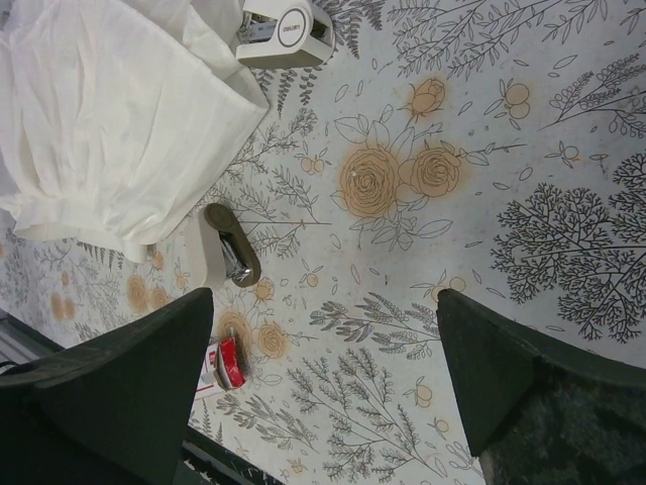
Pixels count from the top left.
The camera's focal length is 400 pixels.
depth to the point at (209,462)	37.5cm
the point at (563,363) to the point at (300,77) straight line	23.1cm
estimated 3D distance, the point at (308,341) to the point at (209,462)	19.9cm
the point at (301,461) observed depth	29.2cm
